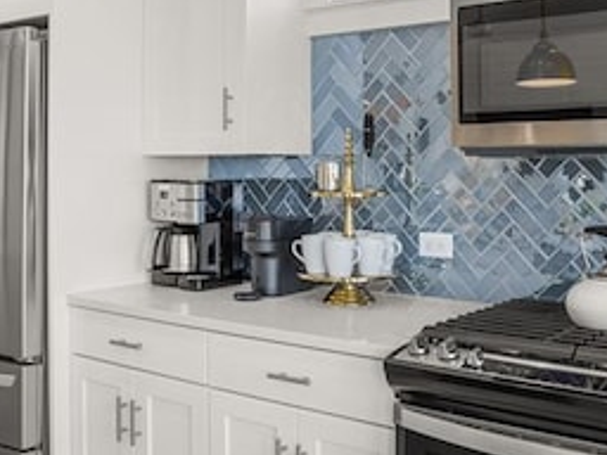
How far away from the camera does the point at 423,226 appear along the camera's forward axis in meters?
2.60

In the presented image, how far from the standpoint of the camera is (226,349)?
227 cm

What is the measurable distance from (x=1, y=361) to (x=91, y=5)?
1203mm

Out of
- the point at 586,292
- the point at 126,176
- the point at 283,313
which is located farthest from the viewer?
the point at 126,176

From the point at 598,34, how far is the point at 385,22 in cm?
89

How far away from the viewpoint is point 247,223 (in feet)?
8.78

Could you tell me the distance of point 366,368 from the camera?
1.98 meters

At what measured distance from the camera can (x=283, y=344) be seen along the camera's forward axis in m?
2.14

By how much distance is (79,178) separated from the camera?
2.77 meters

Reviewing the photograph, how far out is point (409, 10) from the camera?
8.28ft

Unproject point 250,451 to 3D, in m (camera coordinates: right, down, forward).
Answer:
(-0.14, 0.59, 2.22)

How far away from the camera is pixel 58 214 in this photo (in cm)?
271

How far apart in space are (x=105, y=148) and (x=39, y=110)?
0.27 meters

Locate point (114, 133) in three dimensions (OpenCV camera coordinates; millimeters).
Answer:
(-648, -330, 2879)

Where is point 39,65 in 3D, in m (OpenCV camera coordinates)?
(-0.84, -0.52, 2.66)

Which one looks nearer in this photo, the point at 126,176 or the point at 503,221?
the point at 503,221

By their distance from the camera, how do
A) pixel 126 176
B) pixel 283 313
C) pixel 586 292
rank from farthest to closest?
pixel 126 176
pixel 283 313
pixel 586 292

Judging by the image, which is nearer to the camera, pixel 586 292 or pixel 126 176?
pixel 586 292

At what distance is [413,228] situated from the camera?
262cm

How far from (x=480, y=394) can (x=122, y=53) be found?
5.94ft

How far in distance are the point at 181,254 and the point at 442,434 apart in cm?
134

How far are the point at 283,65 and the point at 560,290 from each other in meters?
1.18

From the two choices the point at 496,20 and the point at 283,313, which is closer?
the point at 496,20
